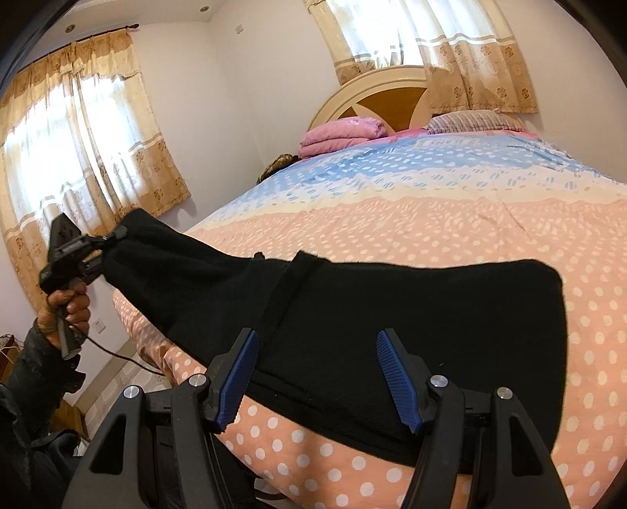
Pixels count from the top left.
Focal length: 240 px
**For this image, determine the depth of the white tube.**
There isn't a white tube in this view.

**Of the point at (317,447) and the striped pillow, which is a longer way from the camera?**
the striped pillow

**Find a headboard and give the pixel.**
(388,88)

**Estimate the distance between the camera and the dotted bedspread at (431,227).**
287 mm

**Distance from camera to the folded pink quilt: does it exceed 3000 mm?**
no

